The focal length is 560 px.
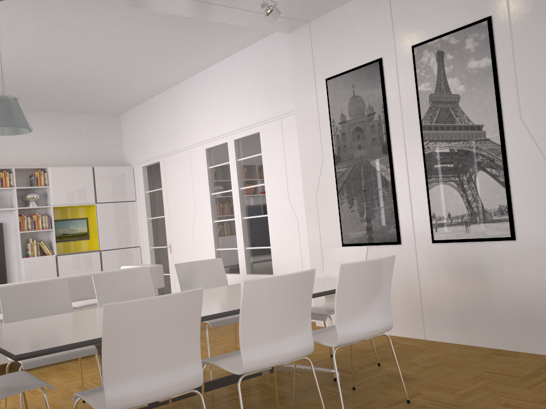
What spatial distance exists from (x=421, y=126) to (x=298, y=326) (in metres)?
2.67

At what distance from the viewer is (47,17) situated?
18.9ft

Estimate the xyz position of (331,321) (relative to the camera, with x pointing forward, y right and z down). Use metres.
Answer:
(4.15, 0.43, 0.87)

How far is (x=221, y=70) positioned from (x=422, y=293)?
4.35m

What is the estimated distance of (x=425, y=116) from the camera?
4.95 metres

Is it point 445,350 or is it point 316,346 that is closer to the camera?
point 445,350

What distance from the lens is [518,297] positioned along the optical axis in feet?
14.3

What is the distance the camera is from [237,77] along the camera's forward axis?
7.53 m

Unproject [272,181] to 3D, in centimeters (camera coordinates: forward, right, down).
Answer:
(705, 0, -29)

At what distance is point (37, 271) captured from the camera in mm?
9158

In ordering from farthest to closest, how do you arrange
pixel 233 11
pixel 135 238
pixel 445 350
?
pixel 135 238, pixel 233 11, pixel 445 350

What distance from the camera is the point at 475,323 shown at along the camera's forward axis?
4.68 meters

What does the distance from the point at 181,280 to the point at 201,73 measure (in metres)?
4.33

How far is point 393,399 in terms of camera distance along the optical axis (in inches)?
140

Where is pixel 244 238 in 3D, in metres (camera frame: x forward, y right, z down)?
(7.65, -0.39, 0.46)

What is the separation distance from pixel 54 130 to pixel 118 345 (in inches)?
328

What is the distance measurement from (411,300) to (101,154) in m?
7.03

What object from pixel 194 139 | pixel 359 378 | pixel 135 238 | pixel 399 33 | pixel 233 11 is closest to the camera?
pixel 359 378

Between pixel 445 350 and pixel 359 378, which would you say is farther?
pixel 445 350

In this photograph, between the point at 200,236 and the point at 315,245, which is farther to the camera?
the point at 200,236

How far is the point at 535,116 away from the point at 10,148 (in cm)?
823

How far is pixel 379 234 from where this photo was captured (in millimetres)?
5449

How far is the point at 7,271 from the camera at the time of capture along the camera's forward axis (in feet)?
30.1
